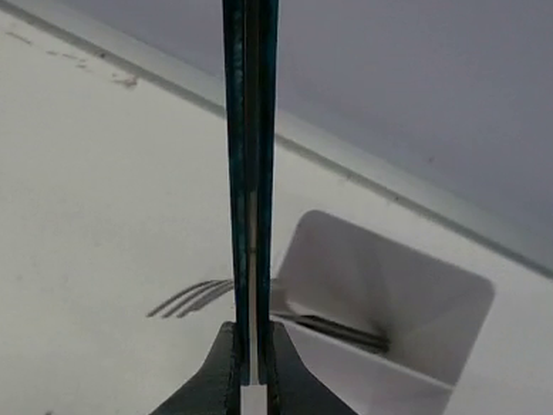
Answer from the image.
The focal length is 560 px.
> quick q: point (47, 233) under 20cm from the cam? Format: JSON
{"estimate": false}
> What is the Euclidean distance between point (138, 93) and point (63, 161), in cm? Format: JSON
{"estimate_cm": 7.5}
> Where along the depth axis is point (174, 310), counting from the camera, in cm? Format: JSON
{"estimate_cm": 35.1}
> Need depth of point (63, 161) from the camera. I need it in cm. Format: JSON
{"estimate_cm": 37.8}
